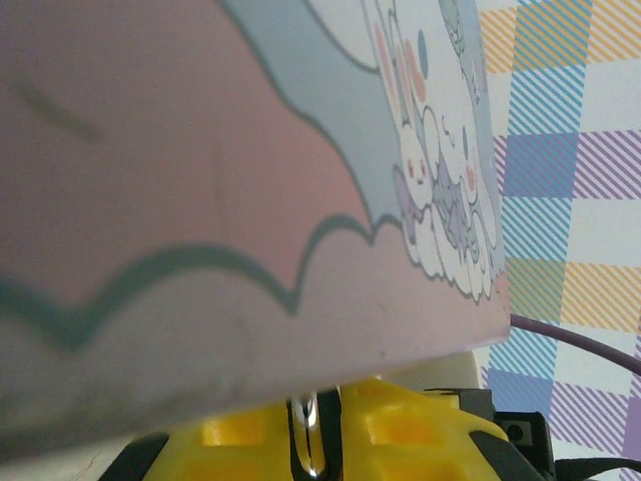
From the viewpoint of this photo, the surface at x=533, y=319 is 57.0 centimetres away.
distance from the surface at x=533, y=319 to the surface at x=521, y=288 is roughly 4.8 centimetres
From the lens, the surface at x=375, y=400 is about 7.4 centimetres away.
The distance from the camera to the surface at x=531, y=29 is 53.8 centimetres.
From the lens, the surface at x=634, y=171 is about 50.1 centimetres away.
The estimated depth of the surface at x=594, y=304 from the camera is 53.4 centimetres.
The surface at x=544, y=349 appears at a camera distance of 56.7 centimetres.
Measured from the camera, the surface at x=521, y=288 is 57.4 centimetres away.
